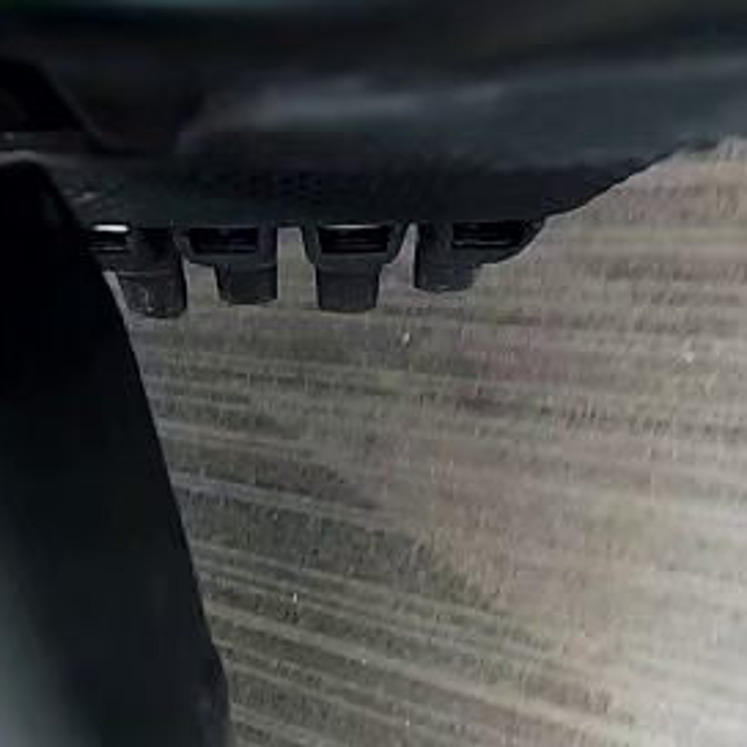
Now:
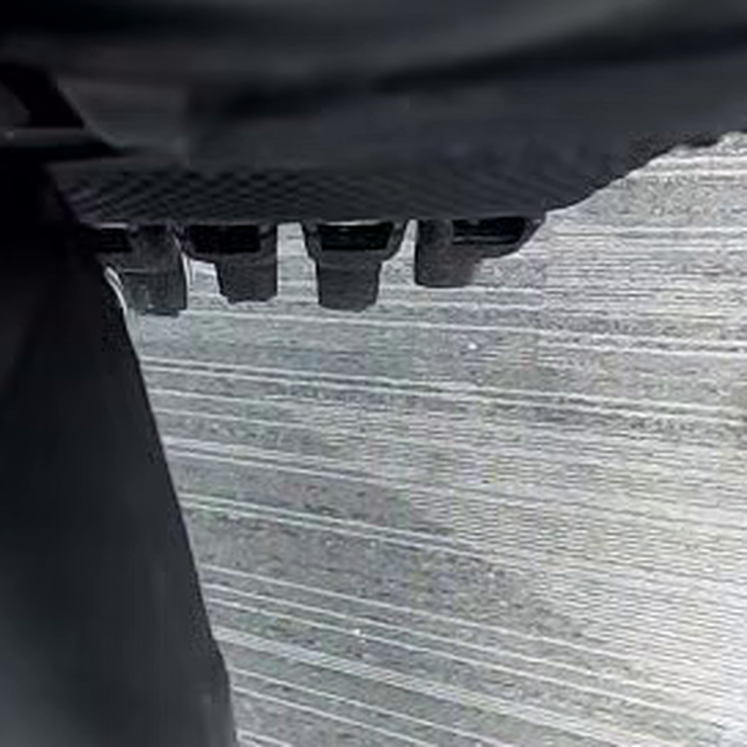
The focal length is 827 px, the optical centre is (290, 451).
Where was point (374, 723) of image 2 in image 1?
[311, 688]
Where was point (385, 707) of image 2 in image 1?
[321, 672]
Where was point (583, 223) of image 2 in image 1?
hidden
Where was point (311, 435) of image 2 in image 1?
[272, 418]
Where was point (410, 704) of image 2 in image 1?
[342, 671]
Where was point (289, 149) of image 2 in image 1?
on the gripper
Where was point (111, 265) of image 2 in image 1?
on the gripper
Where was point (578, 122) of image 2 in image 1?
on the gripper
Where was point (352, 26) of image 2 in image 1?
on the gripper
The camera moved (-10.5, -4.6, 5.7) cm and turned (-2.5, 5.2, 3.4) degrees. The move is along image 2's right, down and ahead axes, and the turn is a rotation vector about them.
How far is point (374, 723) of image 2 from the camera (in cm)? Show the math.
Match in image 1: (311, 688)
Lens distortion: small
Corrected for the turn = (311, 688) rotated by (2.5, -5.2, -3.4) degrees = (249, 650)
Disparity in x = 249 - 374 = -125 px
Pixels from centre = 249 - 290 = -41 px
Depth = (focal length × move right - pixels from centre × move ahead) / disparity = (827 × (-10.5) - (-41) × 5.7) / (-125) = (-8683.5 - (-233.7)) / (-125) = -8449.8 / (-125) = 67.6 cm
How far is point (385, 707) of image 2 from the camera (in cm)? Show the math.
Match in image 1: (321, 672)
Lens distortion: small
Corrected for the turn = (321, 672) rotated by (2.5, -5.2, -3.4) degrees = (258, 634)
Disparity in x = 258 - 385 = -127 px
Pixels from centre = 258 - 290 = -32 px
Depth = (focal length × move right - pixels from centre × move ahead) / disparity = (827 × (-10.5) - (-32) × 5.7) / (-127) = (-8683.5 - (-182.4)) / (-127) = -8501.1 / (-127) = 66.9 cm
